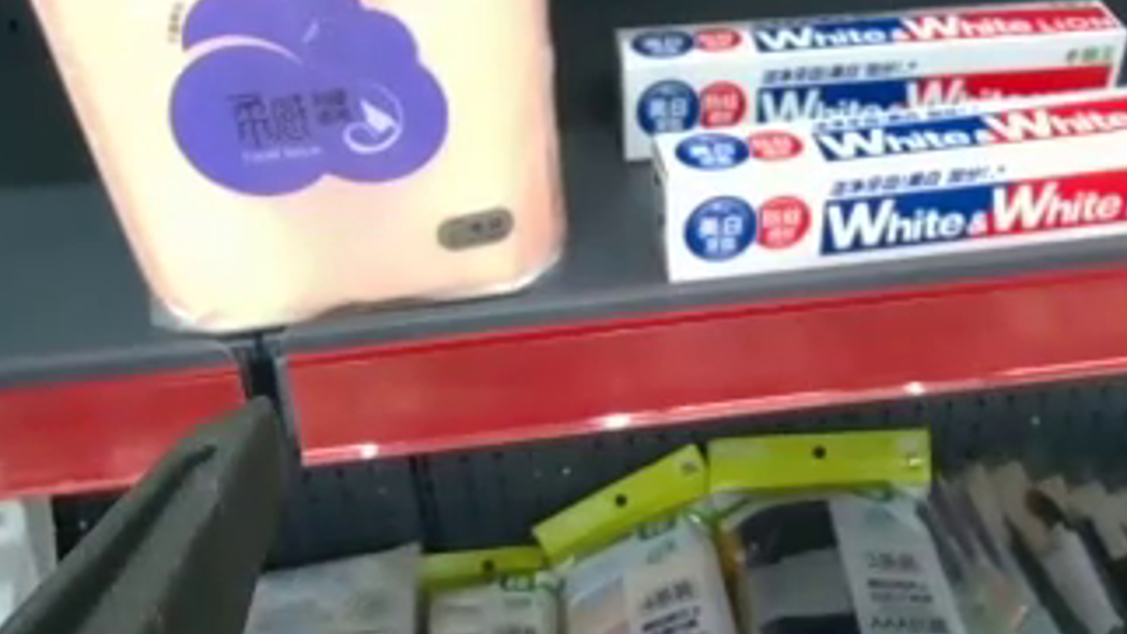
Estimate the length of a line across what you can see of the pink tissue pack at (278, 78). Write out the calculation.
Actual size ≈ 15.1 cm
Opposite edges: (71, 93), (552, 59)
Size in pixels = √((552 − 71)² + (93 − 59)²) = 482 px
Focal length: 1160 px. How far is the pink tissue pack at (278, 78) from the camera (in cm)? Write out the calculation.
Depth = focal length × actual size / size in pixels = 1160 × 15.1 / 482 = 36.3 cm
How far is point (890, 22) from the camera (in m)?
0.48
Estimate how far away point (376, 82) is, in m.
0.36
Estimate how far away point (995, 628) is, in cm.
73.9
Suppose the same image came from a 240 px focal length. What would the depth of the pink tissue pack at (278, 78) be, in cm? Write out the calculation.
Depth = focal length × actual size / size in pixels = 240 × 15.1 / 482 = 7.5 cm
